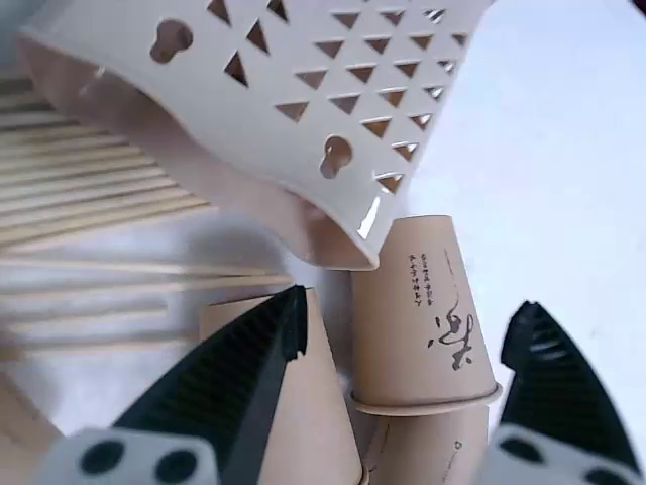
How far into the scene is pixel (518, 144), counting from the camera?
307 millimeters
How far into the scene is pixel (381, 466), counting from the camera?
219 millimeters
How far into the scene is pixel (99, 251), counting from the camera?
212 millimeters
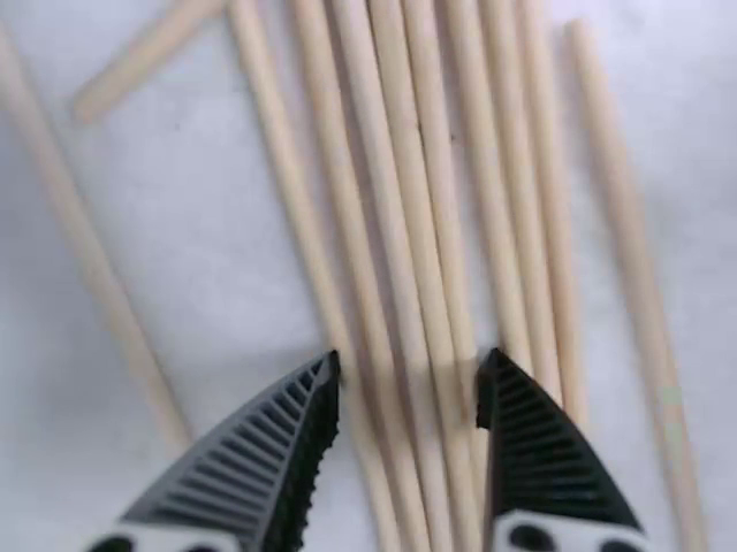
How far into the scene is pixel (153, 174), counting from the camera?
125 millimeters
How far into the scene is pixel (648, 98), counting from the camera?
114 millimeters
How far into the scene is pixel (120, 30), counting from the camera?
113 millimeters
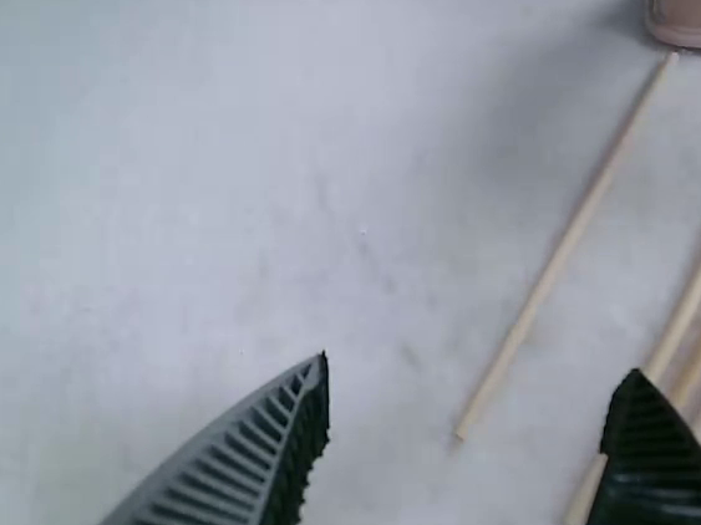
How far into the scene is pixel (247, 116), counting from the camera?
297 millimeters
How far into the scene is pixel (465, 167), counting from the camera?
248 millimeters
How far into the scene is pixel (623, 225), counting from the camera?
216 millimeters
